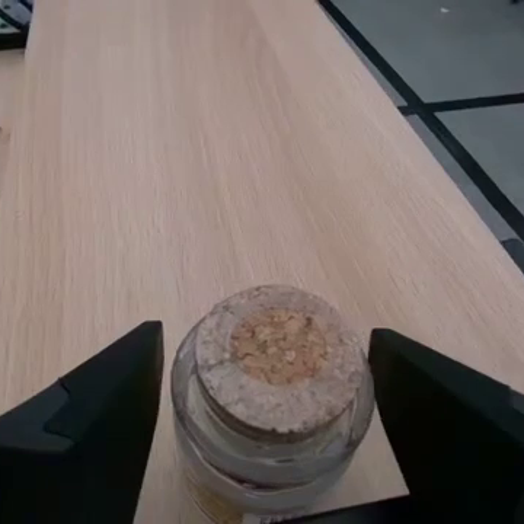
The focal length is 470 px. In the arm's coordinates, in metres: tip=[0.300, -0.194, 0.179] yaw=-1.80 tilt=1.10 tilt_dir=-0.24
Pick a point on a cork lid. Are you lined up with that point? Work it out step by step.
Cork lid: at (265, 382)
Spot straight below the gripper: (270, 345)
Offset right in the picture ≈ -0.003 m
Offset up in the picture ≈ -0.017 m
Picture right, in the arm's axes = (cos(yaw), sin(yaw)) = (cos(-1.80), sin(-1.80)) = (-0.227, -0.974)
Picture up, in the arm's axes = (-sin(yaw), cos(yaw)) = (0.974, -0.227)
Move = offset right × picture right + offset up × picture up = -0.003 × (-0.227, -0.974) + (-0.017) × (0.974, -0.227) = (-0.016, 0.007) m
New position = tip + move = (0.300, -0.194) + (-0.016, 0.007) = (0.284, -0.187) m
Distance to move = √((-0.016)² + 0.007²) = 0.017 m
Lined up (within 0.02 m)? 0.017 < 0.02, so yes
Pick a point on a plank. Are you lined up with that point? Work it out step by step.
Plank: at (179, 131)
Spot straight below the gripper: (270, 345)
Offset right in the picture ≈ -0.033 m
Offset up in the picture ≈ 0.144 m
Picture right, in the arm's axes = (cos(yaw), sin(yaw)) = (cos(-1.80), sin(-1.80)) = (-0.227, -0.974)
Picture up, in the arm's axes = (-sin(yaw), cos(yaw)) = (0.974, -0.227)
Move = offset right × picture right + offset up × picture up = -0.033 × (-0.227, -0.974) + 0.144 × (0.974, -0.227) = (0.148, -0.001) m
New position = tip + move = (0.300, -0.194) + (0.148, -0.001) = (0.448, -0.195) m
Distance to move = √(0.148² + (-0.001)²) = 0.148 m
Lined up (within 0.02 m)? 0.148 ≥ 0.02, so no
